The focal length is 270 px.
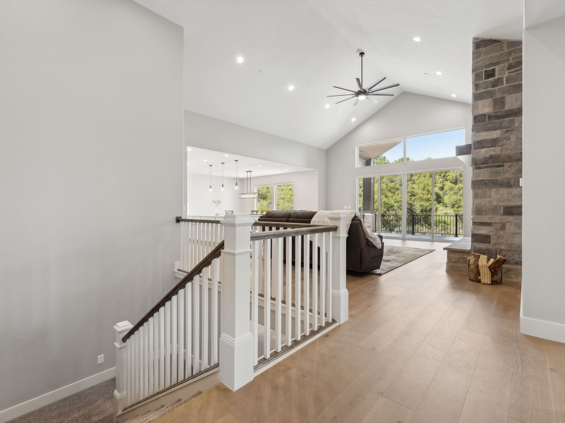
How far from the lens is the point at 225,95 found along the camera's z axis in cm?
618

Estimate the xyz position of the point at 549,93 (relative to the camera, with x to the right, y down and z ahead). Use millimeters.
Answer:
(2015, -894, 2073)

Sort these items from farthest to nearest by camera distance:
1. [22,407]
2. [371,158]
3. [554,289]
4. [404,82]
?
[371,158]
[404,82]
[22,407]
[554,289]

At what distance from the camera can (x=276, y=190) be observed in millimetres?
12123

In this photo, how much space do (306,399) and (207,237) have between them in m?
2.67

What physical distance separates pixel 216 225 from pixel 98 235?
4.55 feet

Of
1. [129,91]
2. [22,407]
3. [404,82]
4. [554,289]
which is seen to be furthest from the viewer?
[404,82]

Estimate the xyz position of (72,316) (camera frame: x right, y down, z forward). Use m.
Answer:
(-2.35, 1.18, 3.03)

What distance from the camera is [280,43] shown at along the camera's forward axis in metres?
5.33

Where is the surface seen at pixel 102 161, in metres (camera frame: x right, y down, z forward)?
(-2.19, -0.61, 3.30)

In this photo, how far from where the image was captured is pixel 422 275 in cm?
410

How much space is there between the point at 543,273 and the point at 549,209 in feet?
1.63

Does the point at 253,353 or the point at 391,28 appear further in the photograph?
the point at 391,28

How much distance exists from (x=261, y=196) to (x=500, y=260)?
10108mm

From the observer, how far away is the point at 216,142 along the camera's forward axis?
684 centimetres

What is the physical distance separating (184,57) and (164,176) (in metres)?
2.55

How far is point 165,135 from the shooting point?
156 inches

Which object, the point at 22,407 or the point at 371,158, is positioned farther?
the point at 371,158

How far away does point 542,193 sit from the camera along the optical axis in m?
2.12

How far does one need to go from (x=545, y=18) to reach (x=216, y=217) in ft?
20.3

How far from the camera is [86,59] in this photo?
125 inches

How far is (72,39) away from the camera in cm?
306

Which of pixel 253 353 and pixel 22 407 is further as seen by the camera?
pixel 22 407
